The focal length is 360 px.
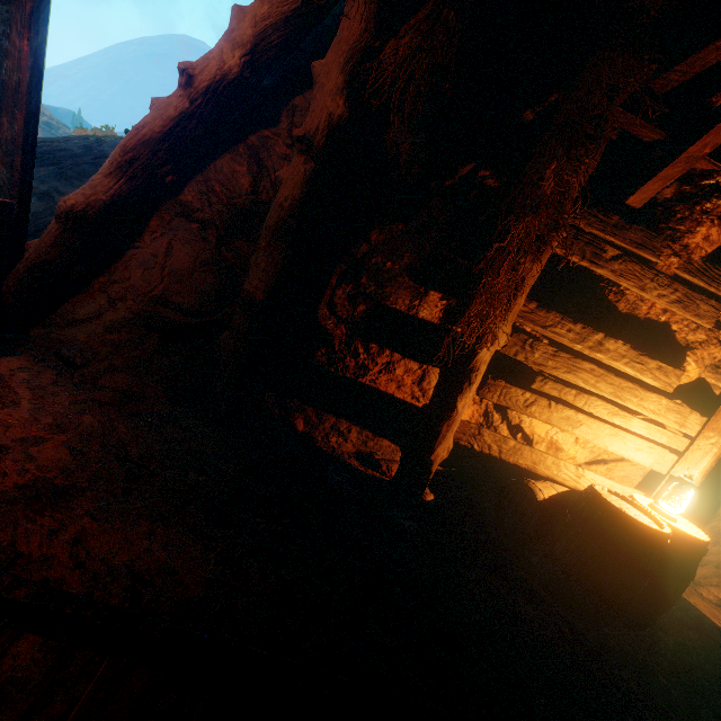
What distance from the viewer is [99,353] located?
10.4 feet

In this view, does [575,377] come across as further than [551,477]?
No

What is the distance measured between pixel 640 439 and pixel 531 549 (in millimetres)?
1637

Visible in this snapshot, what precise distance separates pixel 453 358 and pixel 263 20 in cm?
309

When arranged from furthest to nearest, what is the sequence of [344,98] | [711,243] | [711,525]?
[711,525] > [711,243] > [344,98]

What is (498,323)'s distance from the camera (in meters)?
2.81

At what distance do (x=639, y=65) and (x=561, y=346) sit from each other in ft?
7.53

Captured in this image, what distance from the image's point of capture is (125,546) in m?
1.91

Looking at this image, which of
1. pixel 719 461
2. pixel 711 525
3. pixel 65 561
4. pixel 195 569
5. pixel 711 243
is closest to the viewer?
pixel 65 561

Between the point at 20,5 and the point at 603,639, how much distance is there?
673 cm

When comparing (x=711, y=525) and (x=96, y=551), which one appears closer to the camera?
(x=96, y=551)

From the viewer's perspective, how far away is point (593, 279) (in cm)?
358

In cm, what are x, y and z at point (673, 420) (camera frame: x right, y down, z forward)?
(324, 62, 374)

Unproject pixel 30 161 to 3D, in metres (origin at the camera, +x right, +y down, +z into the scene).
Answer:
(-3.00, -1.81, 3.29)

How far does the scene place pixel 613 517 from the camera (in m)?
2.87

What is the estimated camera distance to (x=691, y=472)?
3.61 metres

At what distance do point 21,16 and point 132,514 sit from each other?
3.88 meters

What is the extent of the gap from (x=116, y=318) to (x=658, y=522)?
502 centimetres

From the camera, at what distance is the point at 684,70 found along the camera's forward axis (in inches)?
98.8

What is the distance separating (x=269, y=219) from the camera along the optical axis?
296cm

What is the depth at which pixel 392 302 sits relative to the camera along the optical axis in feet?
12.2

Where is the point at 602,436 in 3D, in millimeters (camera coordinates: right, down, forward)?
(2515, 791, 3752)

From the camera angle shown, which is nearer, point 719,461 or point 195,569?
point 195,569
